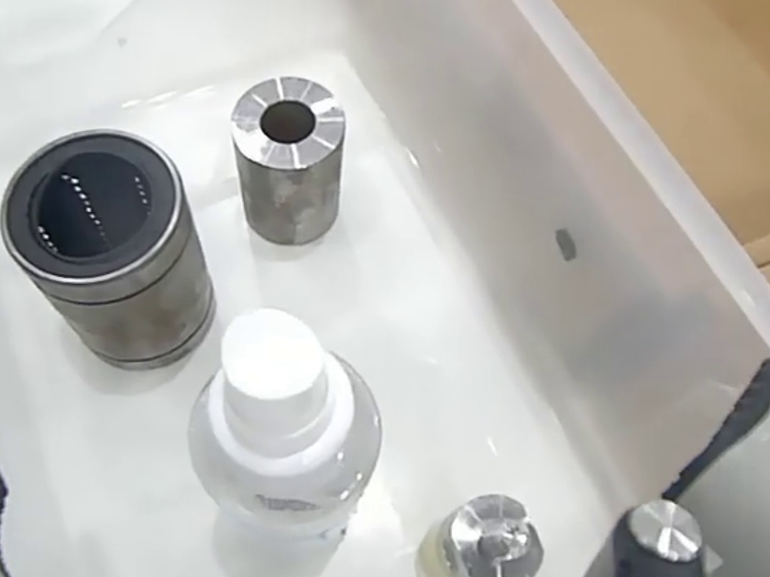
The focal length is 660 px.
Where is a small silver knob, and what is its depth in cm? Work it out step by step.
Location: (486, 547)
Edge pixels: (450, 568), (530, 523)
Apparent span = sqrt((530 - 450)**2 + (568 - 523)**2) = 92 px
Actual span ~ 2.5 cm
Depth = focal length * actual span / apparent span = 660 * 2.5 / 92 = 17.9 cm
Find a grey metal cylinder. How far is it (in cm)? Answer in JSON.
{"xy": [291, 170], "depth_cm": 21.1}
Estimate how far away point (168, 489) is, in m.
0.224
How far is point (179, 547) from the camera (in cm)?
21.7
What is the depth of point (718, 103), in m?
0.279
